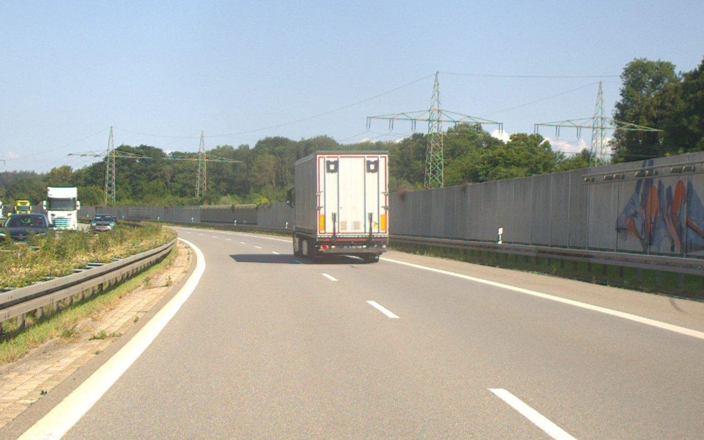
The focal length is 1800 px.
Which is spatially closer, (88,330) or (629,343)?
(629,343)

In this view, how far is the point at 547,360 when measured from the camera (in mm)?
19178

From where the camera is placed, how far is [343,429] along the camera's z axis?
12.9 meters

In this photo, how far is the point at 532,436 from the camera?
12.6 metres

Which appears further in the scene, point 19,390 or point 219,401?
point 19,390

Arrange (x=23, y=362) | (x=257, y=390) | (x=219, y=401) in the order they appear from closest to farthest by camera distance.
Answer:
(x=219, y=401) → (x=257, y=390) → (x=23, y=362)

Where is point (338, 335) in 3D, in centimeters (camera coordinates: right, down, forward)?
(-17, 149, 2325)

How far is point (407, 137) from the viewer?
205 feet

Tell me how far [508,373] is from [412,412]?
384cm

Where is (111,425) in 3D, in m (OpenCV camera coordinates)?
(-1.78, 1.51, 13.26)

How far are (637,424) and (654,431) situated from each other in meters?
0.47

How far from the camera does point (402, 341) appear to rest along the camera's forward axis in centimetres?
2210

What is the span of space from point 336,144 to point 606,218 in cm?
1076

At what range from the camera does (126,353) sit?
19771 mm

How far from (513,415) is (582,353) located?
20.5 ft

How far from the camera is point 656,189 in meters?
50.1

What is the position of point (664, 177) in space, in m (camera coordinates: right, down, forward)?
(8.50, -1.14, 49.12)

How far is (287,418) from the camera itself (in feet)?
45.0

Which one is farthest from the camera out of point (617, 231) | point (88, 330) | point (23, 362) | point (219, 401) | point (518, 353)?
point (617, 231)

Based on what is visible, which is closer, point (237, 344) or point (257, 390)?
point (257, 390)

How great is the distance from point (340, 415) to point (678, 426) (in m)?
2.56

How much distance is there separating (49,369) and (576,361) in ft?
18.2

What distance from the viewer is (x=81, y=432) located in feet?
41.9
